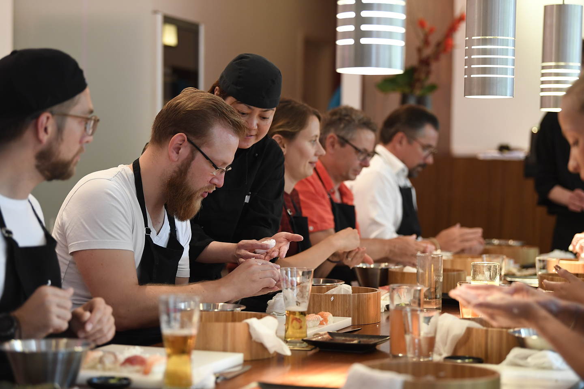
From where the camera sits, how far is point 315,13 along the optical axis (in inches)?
356

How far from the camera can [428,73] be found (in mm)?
6781

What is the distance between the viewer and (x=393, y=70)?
8.76 feet

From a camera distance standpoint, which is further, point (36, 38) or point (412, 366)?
point (36, 38)

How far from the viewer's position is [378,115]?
24.8 feet

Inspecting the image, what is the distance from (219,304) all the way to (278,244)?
747mm

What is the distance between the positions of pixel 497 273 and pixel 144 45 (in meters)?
4.21

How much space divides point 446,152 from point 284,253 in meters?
5.18

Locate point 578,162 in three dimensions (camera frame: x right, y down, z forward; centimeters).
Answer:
(69, -8, 180)

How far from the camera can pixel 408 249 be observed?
367 cm

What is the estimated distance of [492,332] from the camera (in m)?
1.69

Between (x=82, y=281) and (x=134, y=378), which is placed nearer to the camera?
(x=134, y=378)

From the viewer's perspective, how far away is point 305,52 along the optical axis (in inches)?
361

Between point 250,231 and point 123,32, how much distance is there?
3.32 m

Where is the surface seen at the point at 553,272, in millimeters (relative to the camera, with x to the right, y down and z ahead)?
(1124, 334, 3197)

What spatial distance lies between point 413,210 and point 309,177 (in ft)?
4.63

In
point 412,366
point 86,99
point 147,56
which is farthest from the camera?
point 147,56

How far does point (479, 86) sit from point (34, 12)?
3.19 meters

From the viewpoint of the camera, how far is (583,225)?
5051 millimetres

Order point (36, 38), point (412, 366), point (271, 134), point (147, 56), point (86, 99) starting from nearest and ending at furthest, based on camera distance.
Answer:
1. point (412, 366)
2. point (86, 99)
3. point (271, 134)
4. point (36, 38)
5. point (147, 56)

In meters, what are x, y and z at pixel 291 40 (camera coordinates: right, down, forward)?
(-0.01, -1.76, 8.50)

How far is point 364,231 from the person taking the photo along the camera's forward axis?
446 cm

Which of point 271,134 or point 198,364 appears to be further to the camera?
point 271,134
